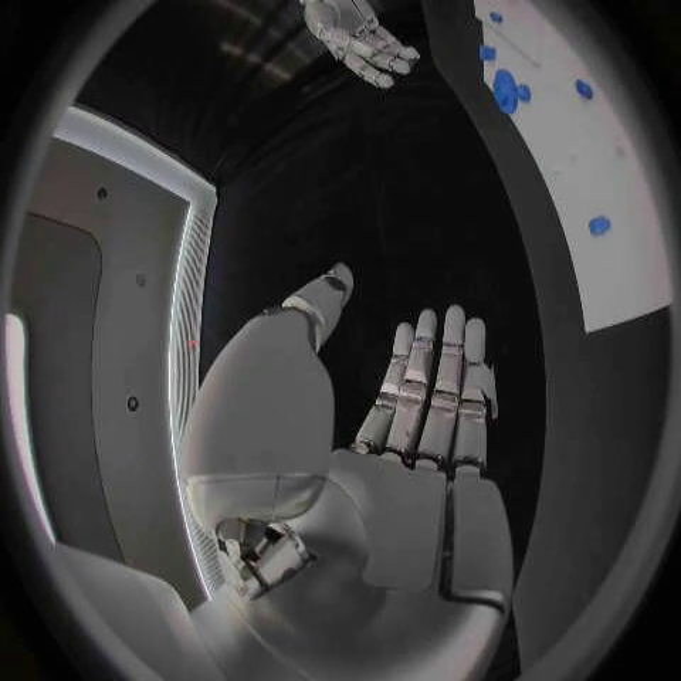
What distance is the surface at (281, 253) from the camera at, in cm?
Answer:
84.4
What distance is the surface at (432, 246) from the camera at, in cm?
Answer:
55.1
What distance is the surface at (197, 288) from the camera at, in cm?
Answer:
114.0
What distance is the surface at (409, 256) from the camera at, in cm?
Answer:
58.7
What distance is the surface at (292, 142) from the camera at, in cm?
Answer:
91.5
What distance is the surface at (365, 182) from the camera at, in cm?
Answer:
68.5
